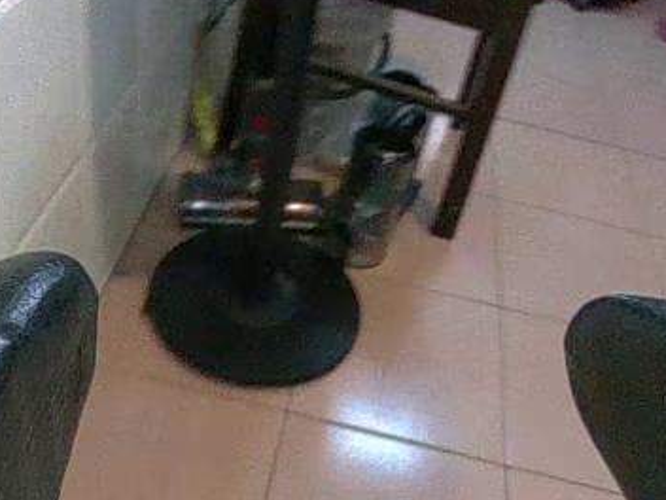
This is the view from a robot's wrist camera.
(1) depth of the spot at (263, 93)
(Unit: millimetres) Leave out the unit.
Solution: 1097
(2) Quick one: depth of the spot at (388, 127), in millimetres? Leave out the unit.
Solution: 1086
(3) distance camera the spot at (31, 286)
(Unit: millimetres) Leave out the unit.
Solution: 85
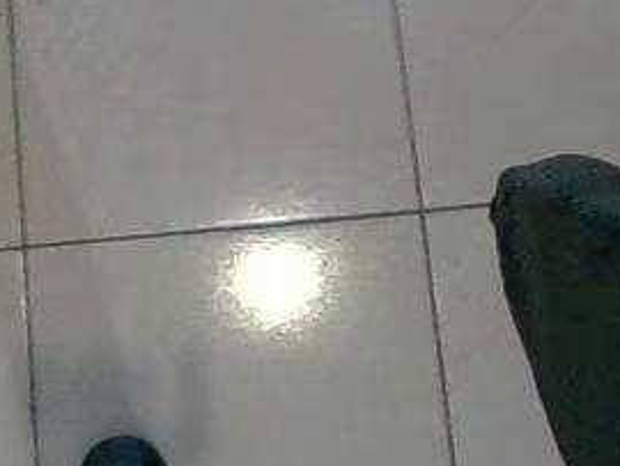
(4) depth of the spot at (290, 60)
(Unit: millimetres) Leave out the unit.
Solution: 693
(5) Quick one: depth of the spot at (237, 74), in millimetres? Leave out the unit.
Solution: 688
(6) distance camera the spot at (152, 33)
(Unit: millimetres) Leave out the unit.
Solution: 684
